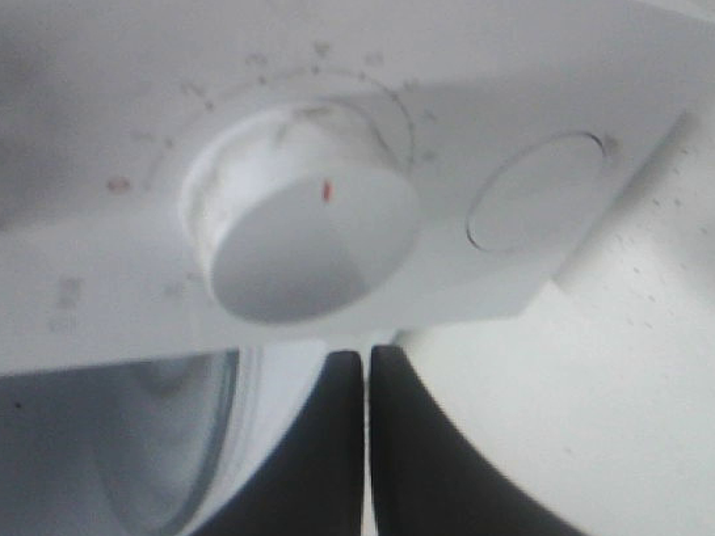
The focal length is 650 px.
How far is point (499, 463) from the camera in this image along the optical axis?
218 millimetres

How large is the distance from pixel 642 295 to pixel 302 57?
0.126 meters

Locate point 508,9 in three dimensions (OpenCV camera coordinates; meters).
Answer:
(0.023, -0.039, 0.097)

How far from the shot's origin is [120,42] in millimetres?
77

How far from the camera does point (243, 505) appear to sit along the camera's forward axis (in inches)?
2.89

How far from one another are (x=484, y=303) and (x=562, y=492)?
7.4cm

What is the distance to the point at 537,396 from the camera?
206mm

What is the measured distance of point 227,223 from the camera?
0.291 ft

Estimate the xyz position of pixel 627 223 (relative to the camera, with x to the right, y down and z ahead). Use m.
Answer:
(0.073, -0.012, 0.179)

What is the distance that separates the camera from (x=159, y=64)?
8.1 cm

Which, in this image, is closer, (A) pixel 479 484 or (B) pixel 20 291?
(A) pixel 479 484

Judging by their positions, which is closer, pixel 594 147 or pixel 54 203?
pixel 54 203

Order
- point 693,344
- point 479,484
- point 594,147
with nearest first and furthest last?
point 479,484 < point 594,147 < point 693,344

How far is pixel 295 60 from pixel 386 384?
0.164 ft

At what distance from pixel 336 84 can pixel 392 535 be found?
60mm

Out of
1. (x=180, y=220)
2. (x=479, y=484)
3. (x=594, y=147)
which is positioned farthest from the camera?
(x=594, y=147)

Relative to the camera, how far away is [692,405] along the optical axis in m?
0.166

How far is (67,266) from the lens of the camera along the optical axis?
10.0 centimetres

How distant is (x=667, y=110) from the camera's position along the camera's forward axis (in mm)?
132

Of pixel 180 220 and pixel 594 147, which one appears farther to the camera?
pixel 594 147

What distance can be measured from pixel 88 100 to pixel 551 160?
8.6cm

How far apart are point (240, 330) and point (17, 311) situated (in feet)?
0.134

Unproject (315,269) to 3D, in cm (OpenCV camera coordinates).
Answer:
(-0.6, 0.0, 10.0)
